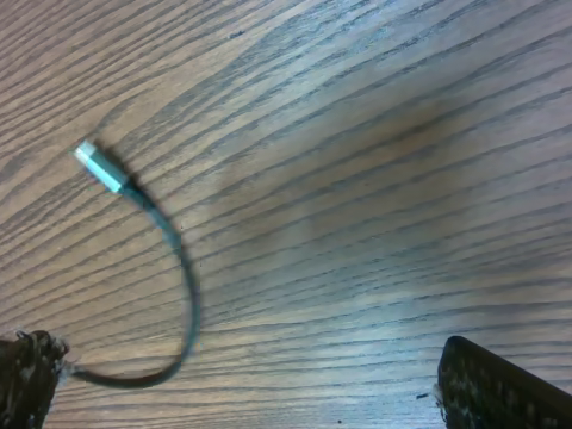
Estimate how far from the lens the point at (188, 262) is. Use centimeters. A rough figure will do. Answer in a sentence. Answer: The estimated depth of the point at (188, 262) from the camera is 19 cm.
Could you estimate how far the point at (204, 221) is from the camera, in centimeters? A rough figure will do. Answer in a sentence. Answer: From where the picture was taken, the point at (204, 221) is about 18 cm away.
Which sits in front relative to the camera, the point at (504, 260) or the point at (50, 238)? Answer in a sentence. Answer: Comparing the point at (504, 260) with the point at (50, 238), the nearer to the camera is the point at (504, 260).
How far back from the lens is the point at (168, 306), in centimeters? A rough figure will do. Answer in a sentence. Answer: In camera coordinates, the point at (168, 306) has a depth of 20 cm.
camera to the point at (371, 95) distance pls
Use centimeters. A rough figure will do. Answer in a sentence. Answer: The depth of the point at (371, 95) is 15 cm.
